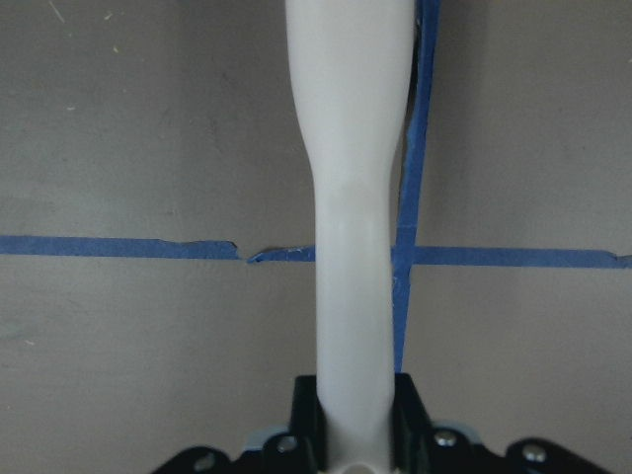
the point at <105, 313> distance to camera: 23.9 cm
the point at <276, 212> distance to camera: 22.2 cm
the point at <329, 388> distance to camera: 14.6 cm
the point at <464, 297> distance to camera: 23.7 cm
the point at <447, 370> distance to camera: 25.2 cm
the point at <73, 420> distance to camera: 26.2 cm
